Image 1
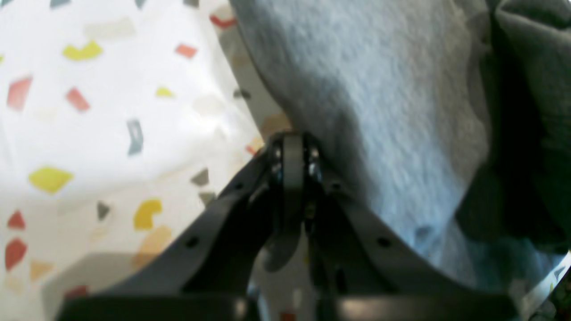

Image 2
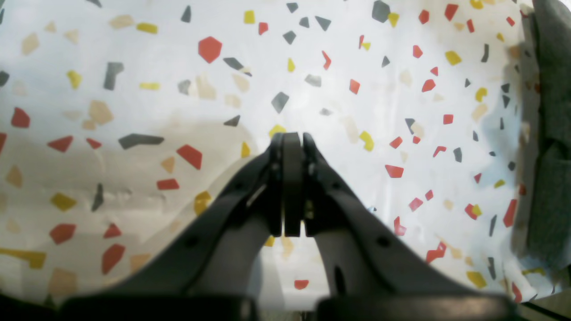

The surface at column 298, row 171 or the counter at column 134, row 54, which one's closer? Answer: surface at column 298, row 171
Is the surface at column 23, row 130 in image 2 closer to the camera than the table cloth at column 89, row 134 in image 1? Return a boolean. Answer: false
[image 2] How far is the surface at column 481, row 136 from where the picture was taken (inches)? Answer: 6.9
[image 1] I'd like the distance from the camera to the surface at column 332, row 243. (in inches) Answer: 3.3
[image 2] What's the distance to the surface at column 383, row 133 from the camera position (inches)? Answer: 6.2
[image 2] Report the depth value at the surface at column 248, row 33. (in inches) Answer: 5.5
